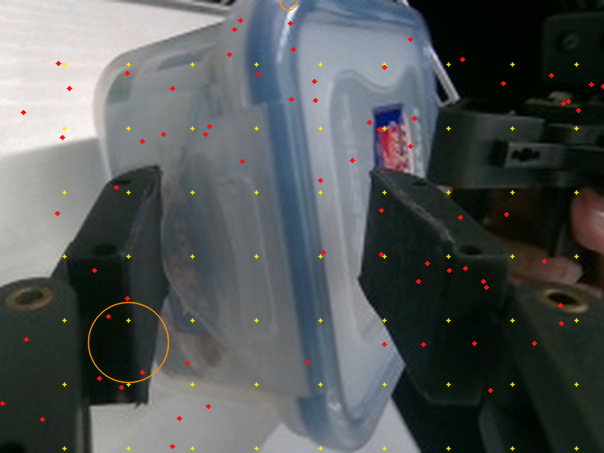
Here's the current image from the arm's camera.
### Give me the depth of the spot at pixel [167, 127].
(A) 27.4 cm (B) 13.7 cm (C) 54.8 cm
B

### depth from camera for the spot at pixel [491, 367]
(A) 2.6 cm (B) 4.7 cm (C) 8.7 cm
C

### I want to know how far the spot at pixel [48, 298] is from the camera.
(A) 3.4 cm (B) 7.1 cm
B

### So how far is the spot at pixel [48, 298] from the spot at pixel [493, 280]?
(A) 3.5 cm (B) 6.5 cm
B

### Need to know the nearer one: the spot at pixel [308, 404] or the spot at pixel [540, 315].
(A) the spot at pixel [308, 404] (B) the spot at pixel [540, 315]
B

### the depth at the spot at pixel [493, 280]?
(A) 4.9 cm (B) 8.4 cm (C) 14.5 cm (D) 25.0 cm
B

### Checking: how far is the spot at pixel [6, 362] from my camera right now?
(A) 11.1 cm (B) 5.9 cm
B

